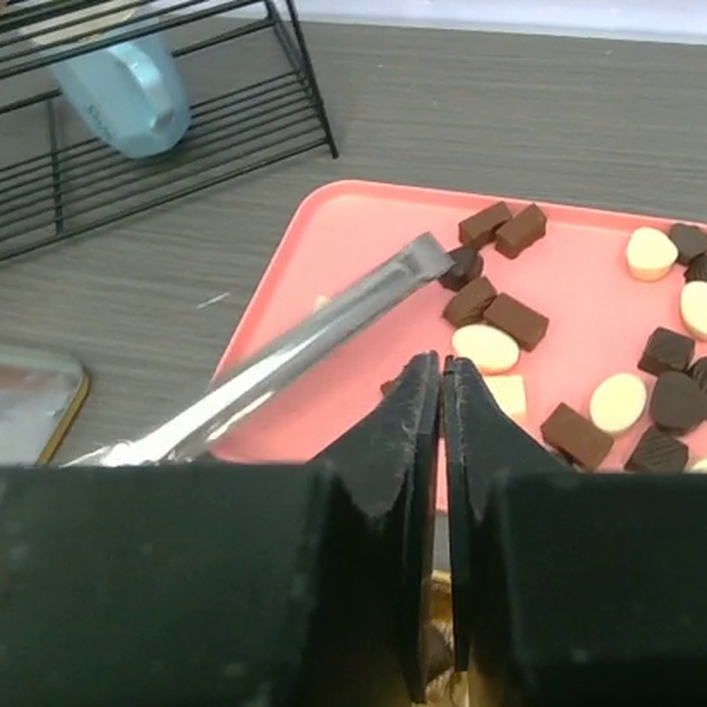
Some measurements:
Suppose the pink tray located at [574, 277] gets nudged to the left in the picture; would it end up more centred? Yes.
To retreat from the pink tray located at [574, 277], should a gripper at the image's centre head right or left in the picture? Left.
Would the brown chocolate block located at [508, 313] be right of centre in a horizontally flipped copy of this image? No.
